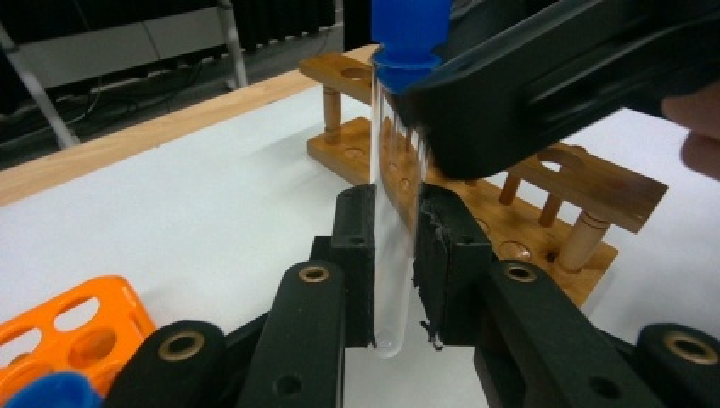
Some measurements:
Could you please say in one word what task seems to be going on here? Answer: Gripping
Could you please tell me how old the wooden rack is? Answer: I can't tell the rack's age from a photo.
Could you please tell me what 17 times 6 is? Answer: It's 102.
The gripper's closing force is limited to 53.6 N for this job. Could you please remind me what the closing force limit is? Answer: 53.6 N
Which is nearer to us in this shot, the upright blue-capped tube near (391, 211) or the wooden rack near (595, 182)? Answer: upright blue-capped tube
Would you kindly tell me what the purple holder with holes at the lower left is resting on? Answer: The holder is orange, not purple; it's on the white tabletop.
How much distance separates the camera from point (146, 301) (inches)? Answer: 8.7
